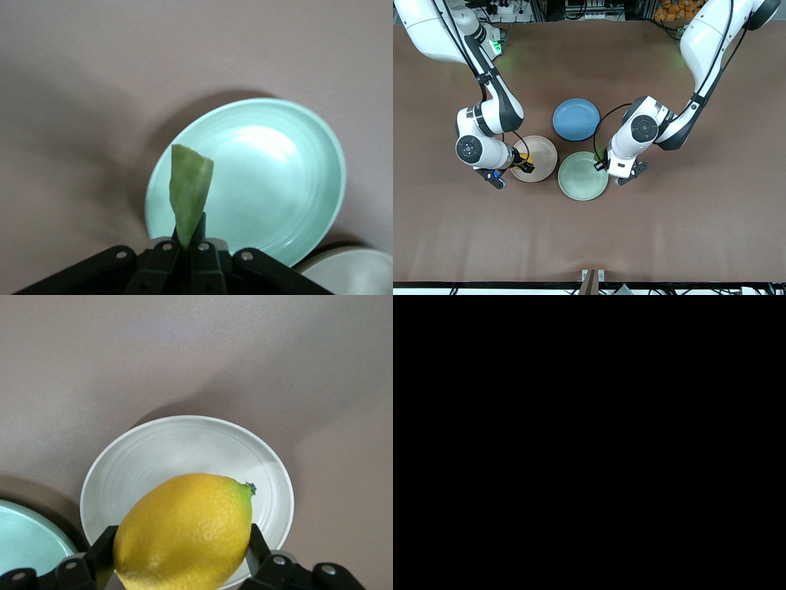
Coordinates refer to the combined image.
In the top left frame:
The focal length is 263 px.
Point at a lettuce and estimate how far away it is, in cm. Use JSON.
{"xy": [187, 197], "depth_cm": 12.5}
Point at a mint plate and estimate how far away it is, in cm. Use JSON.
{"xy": [287, 172], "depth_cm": 25.7}
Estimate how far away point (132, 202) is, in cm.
24.2
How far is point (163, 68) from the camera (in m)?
0.21
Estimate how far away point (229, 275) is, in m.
0.11
